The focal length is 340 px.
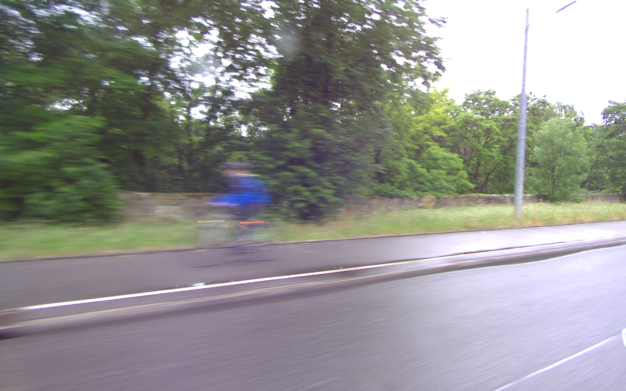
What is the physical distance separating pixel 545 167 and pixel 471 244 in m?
19.9

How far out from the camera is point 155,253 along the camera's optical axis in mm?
6691

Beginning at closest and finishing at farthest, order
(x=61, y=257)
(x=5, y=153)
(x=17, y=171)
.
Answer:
1. (x=61, y=257)
2. (x=5, y=153)
3. (x=17, y=171)

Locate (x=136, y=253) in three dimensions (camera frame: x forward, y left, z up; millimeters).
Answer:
(6534, 3397, -1074)

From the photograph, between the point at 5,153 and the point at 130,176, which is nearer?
the point at 5,153

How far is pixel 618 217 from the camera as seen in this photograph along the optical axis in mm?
18462

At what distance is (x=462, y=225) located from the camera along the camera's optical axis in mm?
12229

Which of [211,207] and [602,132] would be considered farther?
[602,132]

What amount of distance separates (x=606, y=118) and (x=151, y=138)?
39713 millimetres

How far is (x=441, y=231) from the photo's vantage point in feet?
36.1

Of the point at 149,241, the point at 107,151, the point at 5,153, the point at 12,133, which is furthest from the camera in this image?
the point at 107,151

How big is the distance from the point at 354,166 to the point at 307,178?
78.6 inches

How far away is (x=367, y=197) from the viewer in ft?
53.7

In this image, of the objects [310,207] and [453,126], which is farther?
[453,126]

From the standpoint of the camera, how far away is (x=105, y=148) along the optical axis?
466 inches

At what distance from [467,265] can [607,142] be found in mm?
34170

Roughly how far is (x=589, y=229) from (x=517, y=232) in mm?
4287

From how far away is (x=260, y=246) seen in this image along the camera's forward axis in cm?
663

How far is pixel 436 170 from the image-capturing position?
1910 cm

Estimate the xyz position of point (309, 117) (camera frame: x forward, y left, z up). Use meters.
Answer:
(12.38, 0.14, 2.72)

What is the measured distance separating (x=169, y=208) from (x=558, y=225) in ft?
49.3

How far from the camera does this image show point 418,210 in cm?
1526

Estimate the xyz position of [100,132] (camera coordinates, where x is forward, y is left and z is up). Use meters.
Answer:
(12.01, 7.55, 2.15)
